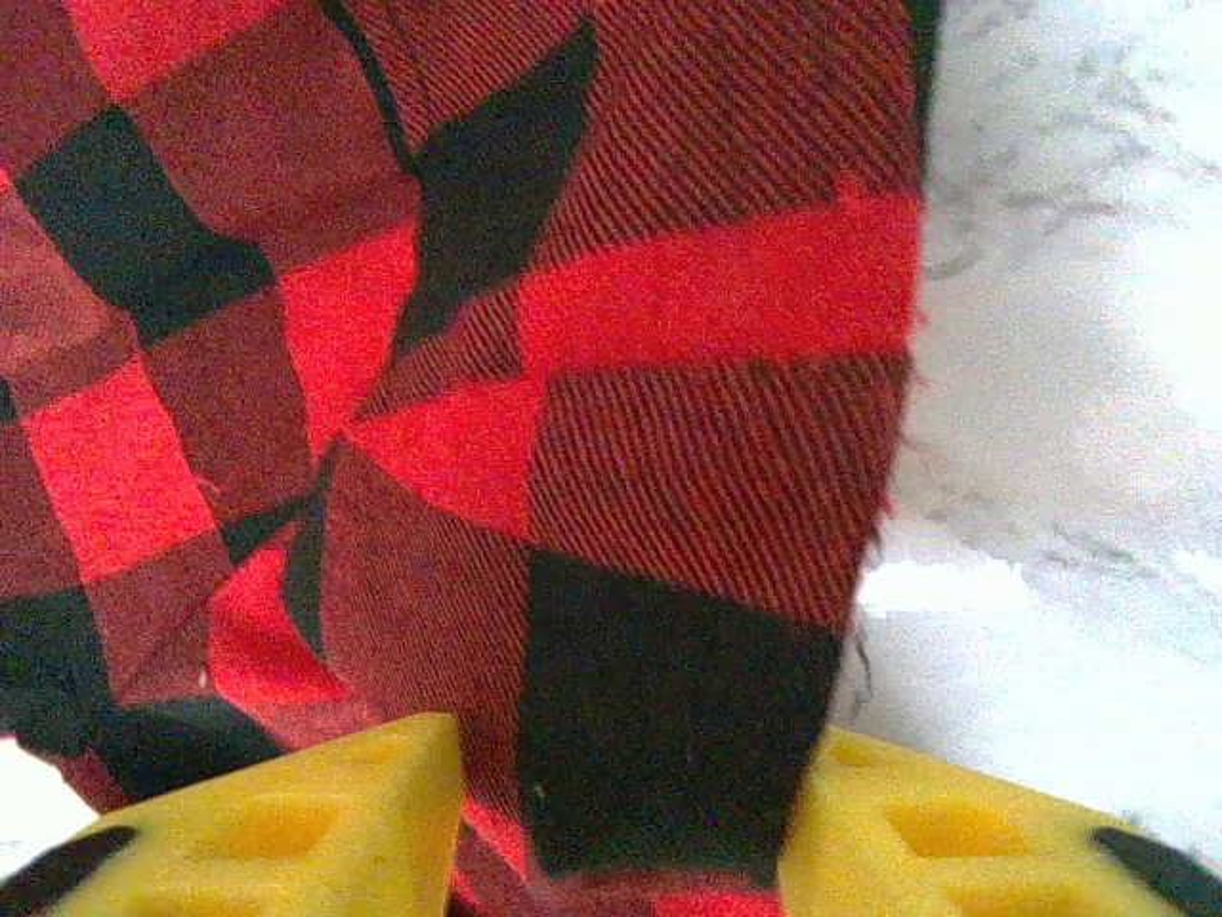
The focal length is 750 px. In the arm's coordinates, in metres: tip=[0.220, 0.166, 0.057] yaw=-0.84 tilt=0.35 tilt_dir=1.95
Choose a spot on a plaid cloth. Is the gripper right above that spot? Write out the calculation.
Plaid cloth: at (367, 316)
Going straight down, the gripper lands at: (615, 754)
Gap right in the image ≈ -0.059 m
Gap up in the image ≈ 0.047 m
Image right, in the arm's axes = (cos(yaw), sin(yaw)) = (cos(-0.84), sin(-0.84)) = (0.667, -0.745)
Image up, in the arm's axes = (-sin(yaw), cos(yaw)) = (0.745, 0.667)
Move = gap right × image right + gap up × image up = -0.059 × (0.667, -0.745) + 0.047 × (0.745, 0.667) = (-0.004, 0.075) m
New position = tip + move = (0.220, 0.166) + (-0.004, 0.075) = (0.216, 0.241) m
Length of the move = √((-0.004)² + 0.075²) = 0.075 m
Lined up (within 0.02 m)? 0.075 ≥ 0.02, so no
